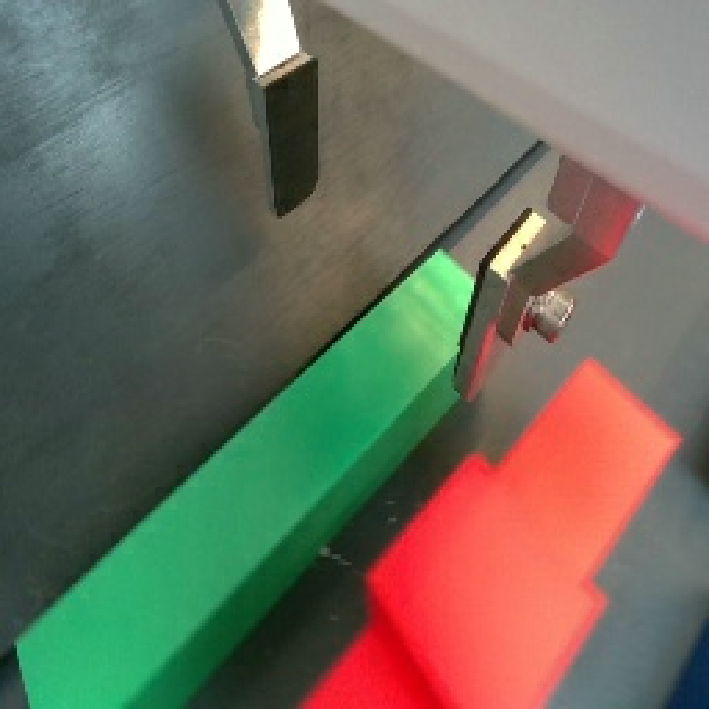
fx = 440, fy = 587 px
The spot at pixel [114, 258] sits 0.181 m from the camera.
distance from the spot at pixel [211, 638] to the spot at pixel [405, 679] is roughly 0.080 m
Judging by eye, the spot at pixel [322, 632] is 0.170 m from the camera.
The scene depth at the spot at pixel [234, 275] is 0.201 m.
